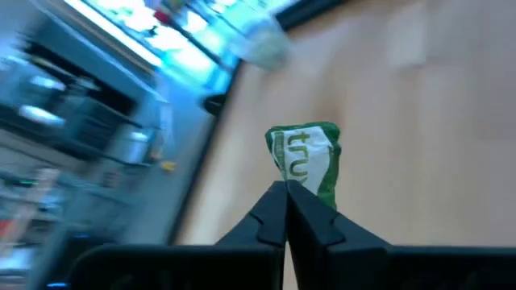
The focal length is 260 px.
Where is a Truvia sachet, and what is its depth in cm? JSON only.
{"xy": [307, 162], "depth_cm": 11.7}
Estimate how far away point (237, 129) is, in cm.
52.2
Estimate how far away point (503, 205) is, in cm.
20.1
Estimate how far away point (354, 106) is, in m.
0.349
